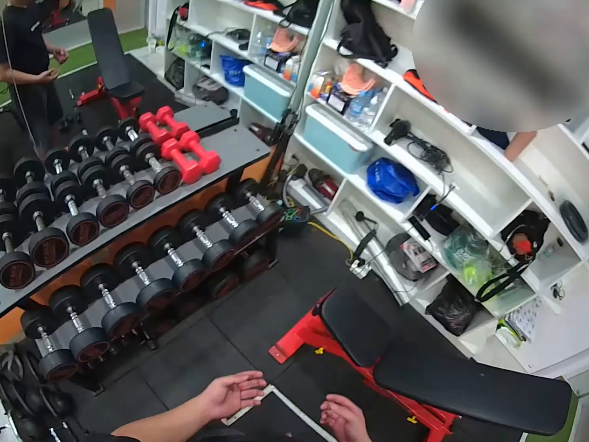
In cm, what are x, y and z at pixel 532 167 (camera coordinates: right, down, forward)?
(126.0, -26.1, 110.1)

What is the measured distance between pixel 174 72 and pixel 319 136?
1.840m

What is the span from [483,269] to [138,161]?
1.754m

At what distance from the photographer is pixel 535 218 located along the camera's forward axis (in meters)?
1.024

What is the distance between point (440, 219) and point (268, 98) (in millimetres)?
1300

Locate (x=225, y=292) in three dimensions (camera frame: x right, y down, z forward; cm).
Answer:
(-37.0, 38.3, 147.2)

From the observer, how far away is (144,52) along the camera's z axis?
3043 millimetres

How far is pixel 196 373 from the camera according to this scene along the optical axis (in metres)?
1.226

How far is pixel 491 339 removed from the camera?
160.1 centimetres

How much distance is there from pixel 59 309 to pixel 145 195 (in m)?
0.624

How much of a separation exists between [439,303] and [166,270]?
1602 mm

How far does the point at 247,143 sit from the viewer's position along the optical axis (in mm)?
1285

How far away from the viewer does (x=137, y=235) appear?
109.8cm

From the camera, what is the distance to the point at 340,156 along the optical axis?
63.63 inches

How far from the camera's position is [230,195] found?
134.9cm

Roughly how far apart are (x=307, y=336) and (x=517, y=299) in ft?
3.994

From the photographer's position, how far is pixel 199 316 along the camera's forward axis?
1.403 metres

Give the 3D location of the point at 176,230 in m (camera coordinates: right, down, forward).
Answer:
(-0.506, 0.043, 1.155)
